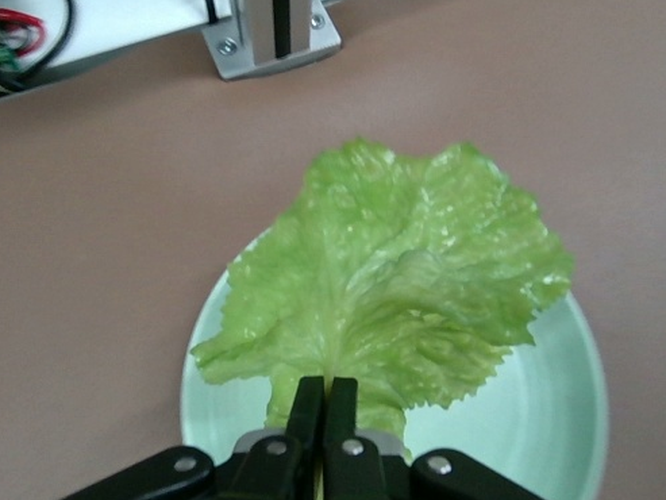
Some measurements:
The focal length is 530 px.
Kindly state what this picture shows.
The picture shows a black gripper at the stem end of a green lettuce leaf over a pale green plate on a brownish surface.
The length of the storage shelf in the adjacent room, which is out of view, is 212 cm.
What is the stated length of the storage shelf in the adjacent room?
The stated length of the storage shelf is 212 cm.
Tell me how far into the scene the lettuce at pixel column 389, row 285 sits, measured from the camera. Report lengths in mm. No need to be exact. Return JSON.
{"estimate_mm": 167}
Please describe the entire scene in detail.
A black gripper at the bottom of the view is positioned at the base of a leafy green lettuce leaf, which lies above a pale mint green plate. The plate rests on a plain brownish surface. At the top left, part of a metal structure with a bolted bracket is visible, along with some red and black wires.
ok so pixel column 441, row 81 and the mint green plate at pixel column 557, row 422, which one is further away from the camera in this shot
Return JSON.
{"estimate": "pixel column 441, row 81"}
I'd like to know the distance between the lettuce at pixel column 389, row 285 and the mint green plate at pixel column 557, row 422. Report lengths in mm. No need to be exact. Return JSON.
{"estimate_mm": 142}
